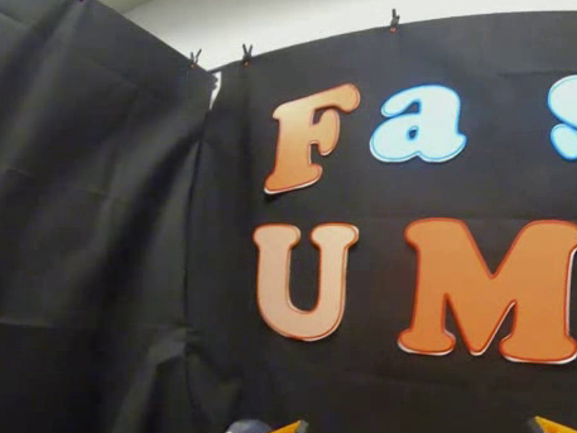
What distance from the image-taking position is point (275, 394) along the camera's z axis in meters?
0.97

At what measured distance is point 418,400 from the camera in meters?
0.74

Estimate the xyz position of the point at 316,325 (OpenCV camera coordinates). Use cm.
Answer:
(5.7, 28.9, 94.1)

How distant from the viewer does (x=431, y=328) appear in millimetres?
771

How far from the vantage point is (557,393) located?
0.58 m

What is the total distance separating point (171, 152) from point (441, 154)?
0.83m

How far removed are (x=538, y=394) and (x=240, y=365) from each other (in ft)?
2.51

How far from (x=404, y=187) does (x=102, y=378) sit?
37.54 inches

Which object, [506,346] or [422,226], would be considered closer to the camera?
[506,346]

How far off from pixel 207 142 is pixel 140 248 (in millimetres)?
463

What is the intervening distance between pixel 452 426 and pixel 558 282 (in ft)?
1.32

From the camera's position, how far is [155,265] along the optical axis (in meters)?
1.15

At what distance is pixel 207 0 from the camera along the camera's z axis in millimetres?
2082

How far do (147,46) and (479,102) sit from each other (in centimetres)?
109.3

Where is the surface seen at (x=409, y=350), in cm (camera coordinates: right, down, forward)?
(24.0, 31.8, 78.6)

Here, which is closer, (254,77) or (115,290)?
(115,290)

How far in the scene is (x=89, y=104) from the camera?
41.61 inches

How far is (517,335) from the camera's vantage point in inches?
26.12

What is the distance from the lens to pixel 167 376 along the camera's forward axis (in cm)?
104.7

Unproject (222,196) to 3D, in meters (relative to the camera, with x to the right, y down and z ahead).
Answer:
(-0.203, -0.072, 1.256)

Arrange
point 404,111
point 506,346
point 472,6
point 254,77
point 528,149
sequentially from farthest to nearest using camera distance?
point 254,77 → point 472,6 → point 404,111 → point 528,149 → point 506,346

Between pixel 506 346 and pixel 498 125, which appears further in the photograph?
pixel 498 125

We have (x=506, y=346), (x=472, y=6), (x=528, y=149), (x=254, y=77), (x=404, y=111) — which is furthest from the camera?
(x=254, y=77)
